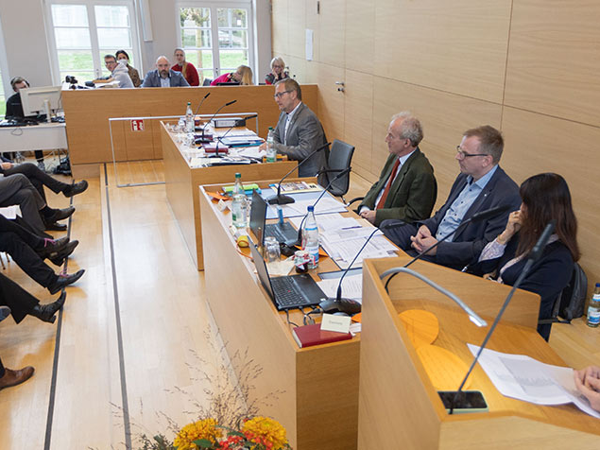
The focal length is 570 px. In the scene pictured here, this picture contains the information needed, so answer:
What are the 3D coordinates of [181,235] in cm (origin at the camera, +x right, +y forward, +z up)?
(-106, 518, -10)

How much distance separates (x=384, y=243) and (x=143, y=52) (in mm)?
8465

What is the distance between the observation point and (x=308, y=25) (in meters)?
8.34

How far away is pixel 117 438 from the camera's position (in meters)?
2.71

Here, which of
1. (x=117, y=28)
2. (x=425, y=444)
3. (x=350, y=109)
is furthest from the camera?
(x=117, y=28)

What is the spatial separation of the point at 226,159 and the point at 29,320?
6.07 feet

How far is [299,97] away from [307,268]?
118 inches

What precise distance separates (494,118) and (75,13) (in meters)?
7.94

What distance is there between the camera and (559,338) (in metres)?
3.41

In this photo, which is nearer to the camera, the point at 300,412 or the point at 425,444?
the point at 425,444

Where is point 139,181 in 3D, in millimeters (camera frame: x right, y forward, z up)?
(-1919, 6915, 526)

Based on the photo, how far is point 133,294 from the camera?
13.5 feet

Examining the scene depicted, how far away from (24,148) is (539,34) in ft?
19.7

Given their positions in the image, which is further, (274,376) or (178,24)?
(178,24)

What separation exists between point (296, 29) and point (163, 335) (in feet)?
21.7

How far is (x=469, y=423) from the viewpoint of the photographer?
0.97 meters

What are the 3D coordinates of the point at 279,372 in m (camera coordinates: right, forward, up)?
(-0.08, 2.25, -0.58)

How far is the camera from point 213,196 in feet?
12.8

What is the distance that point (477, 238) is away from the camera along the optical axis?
2.99 meters

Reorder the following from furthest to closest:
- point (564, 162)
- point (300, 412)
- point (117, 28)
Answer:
point (117, 28) → point (564, 162) → point (300, 412)

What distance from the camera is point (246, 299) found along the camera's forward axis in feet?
9.02

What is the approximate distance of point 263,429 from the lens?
1380 mm

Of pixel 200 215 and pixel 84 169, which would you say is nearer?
pixel 200 215
